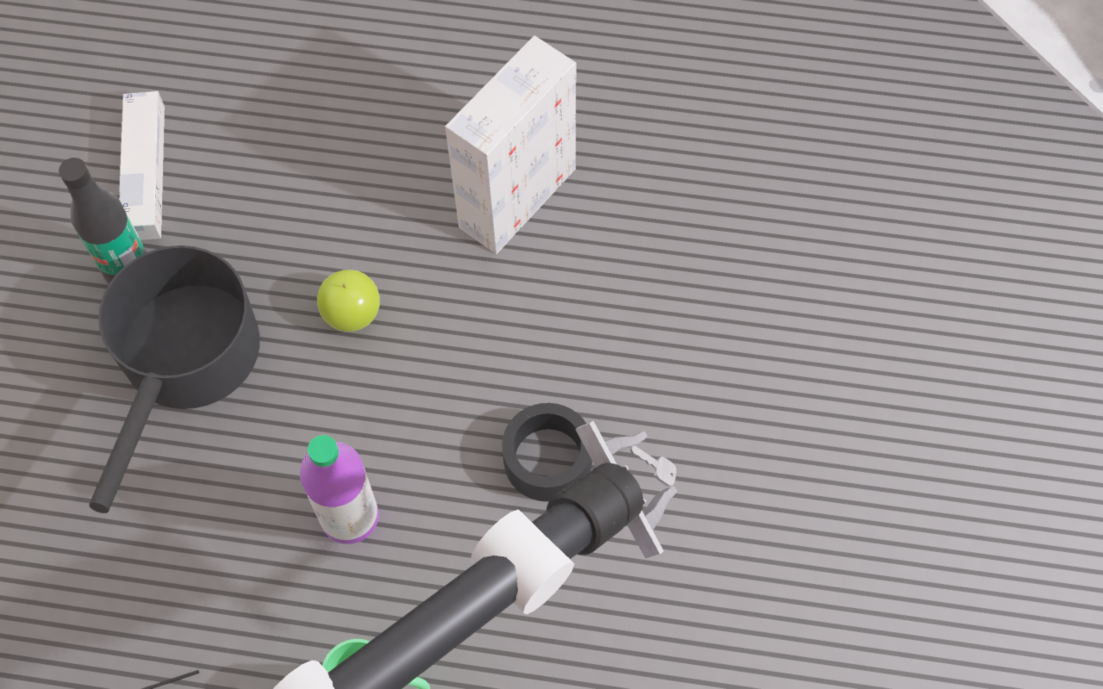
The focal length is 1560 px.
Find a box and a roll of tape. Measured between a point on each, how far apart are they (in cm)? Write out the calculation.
Box: pixel (514, 144), depth ≈ 175.4 cm
Roll of tape: pixel (533, 424), depth ≈ 179.2 cm
Offset across the image ≈ 31.8 cm
Depth offset = 179.2 - 175.4 = 3.8 cm
Straight-line distance = sqrt(offset across the image^2 + depth offset^2) = sqrt(31.8^2 + 3.8^2) = 32.0 cm
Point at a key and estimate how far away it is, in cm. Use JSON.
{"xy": [660, 465], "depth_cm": 146.1}
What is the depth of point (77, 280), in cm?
190.9
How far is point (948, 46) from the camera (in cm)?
204.0
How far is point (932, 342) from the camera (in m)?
1.86
